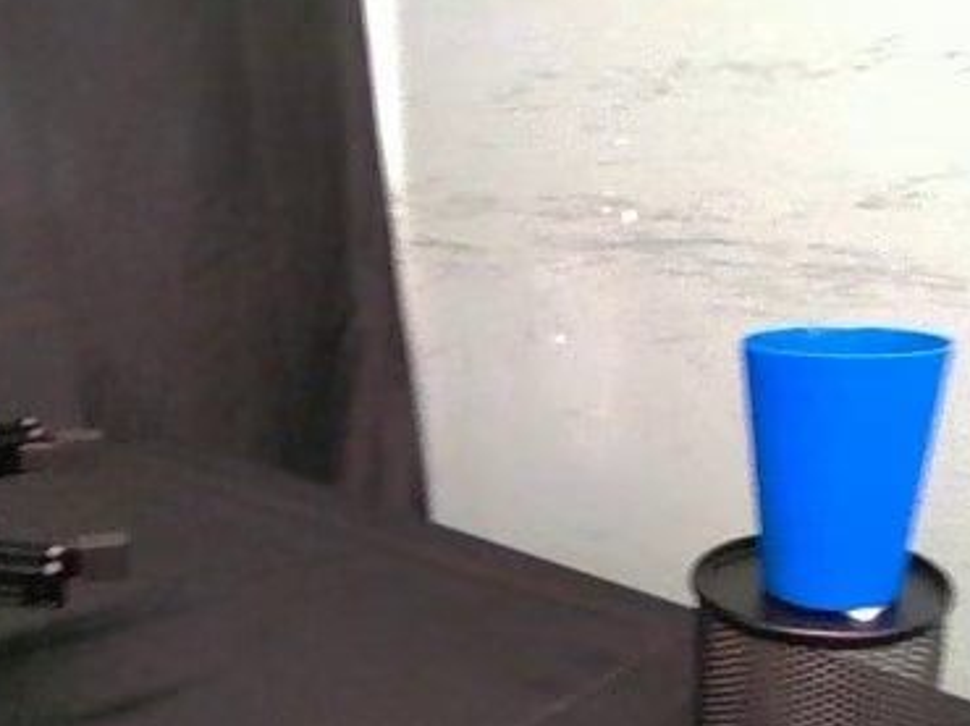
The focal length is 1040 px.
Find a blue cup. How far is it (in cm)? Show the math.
Position in the image: (842, 465)
Endpoints: (753, 475), (926, 475)
Size in the image = 926 - 753 = 173 px
Actual size: about 5.1 cm
Distance from the camera = focal length * actual size / size in the image = 1040 * 5.1 / 173 = 30.7 cm
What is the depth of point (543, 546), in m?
1.06
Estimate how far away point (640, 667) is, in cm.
49.6
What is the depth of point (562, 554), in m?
1.04
